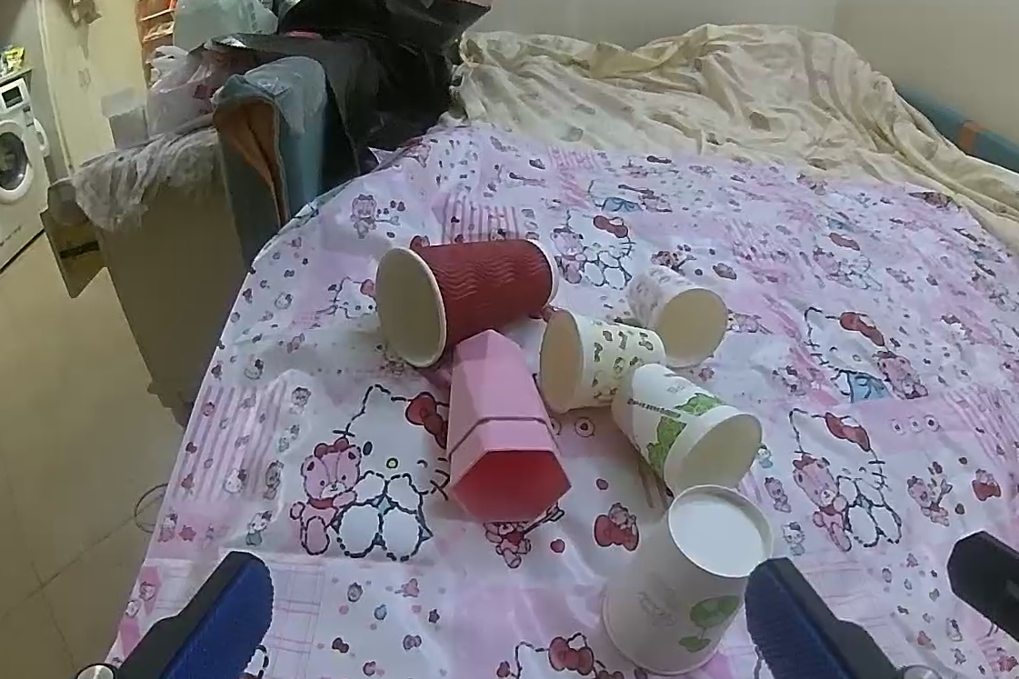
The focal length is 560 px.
[request] Sliding the green-print cup at [693, 437] straight sideways out of the frame, which way is the longer trip, left or right?
[reply] Left
[request] Working right-to-left across the frame, which of the red cup at [445, 294] and the green-print cup at [693, 437] gets handled last, the red cup at [445, 294] or the green-print cup at [693, 437]?
[reply] The red cup
[request] Suppose a haze effect is added that grows stronger toward the bottom of the picture; which of the pink cup at [511, 474] or the red cup at [445, 294] looks hazier?
[reply] The pink cup
[request] For a loop over y counting up from 0 in top-left-origin pixel coordinates, which is reached first, the red cup at [445, 294] or the pink cup at [511, 474]?
[reply] The red cup
